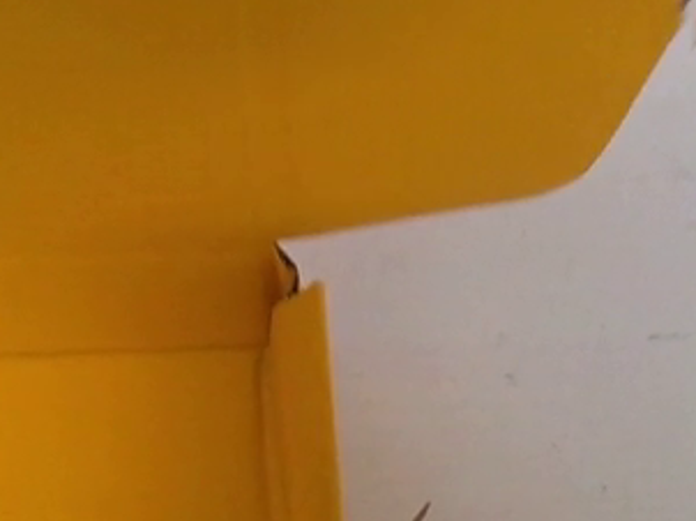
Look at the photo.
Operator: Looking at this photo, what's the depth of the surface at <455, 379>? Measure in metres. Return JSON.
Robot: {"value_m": 0.162}
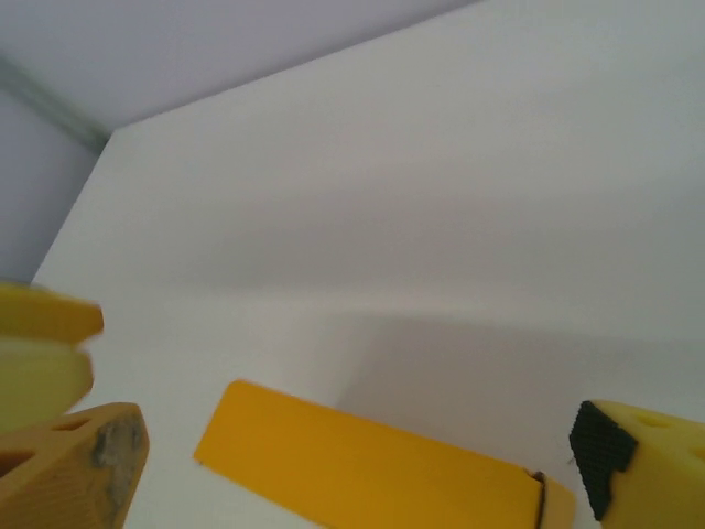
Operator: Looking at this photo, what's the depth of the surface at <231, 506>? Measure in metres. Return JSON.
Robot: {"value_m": 0.300}
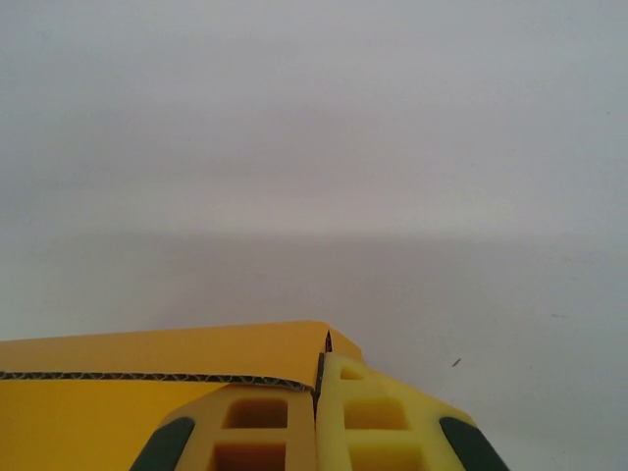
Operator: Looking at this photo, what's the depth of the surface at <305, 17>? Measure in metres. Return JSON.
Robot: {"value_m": 0.355}
